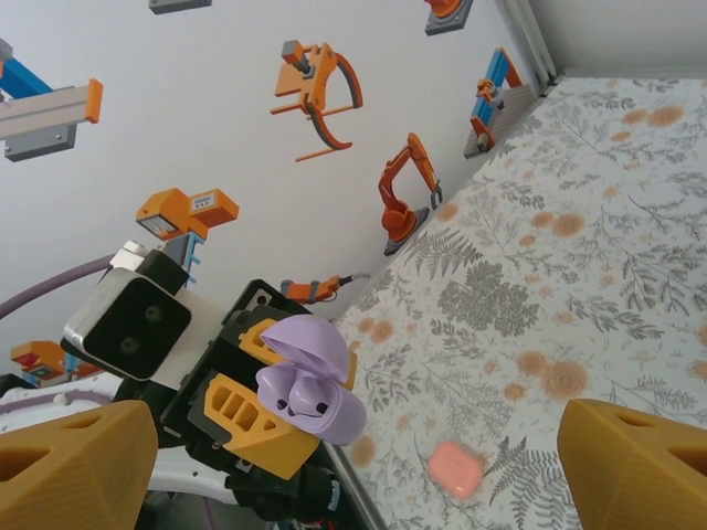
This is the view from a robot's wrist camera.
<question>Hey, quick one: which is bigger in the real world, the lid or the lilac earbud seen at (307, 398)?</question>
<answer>lid</answer>
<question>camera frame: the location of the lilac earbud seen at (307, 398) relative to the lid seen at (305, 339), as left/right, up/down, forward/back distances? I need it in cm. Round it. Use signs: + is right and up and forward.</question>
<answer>0, -2, 0</answer>
